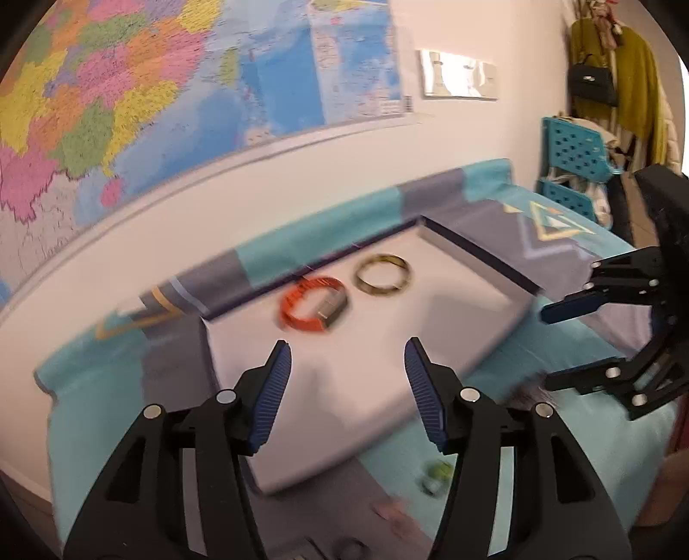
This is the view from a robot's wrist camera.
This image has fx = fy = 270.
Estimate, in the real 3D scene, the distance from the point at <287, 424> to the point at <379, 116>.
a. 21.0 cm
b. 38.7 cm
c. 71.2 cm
b
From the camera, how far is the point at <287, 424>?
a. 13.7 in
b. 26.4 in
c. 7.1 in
c
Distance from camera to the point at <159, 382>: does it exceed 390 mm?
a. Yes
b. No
b
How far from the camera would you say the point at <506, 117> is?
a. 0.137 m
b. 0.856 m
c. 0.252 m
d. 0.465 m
d
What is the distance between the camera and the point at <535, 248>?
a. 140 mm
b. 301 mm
b
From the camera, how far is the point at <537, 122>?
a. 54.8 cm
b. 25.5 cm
a
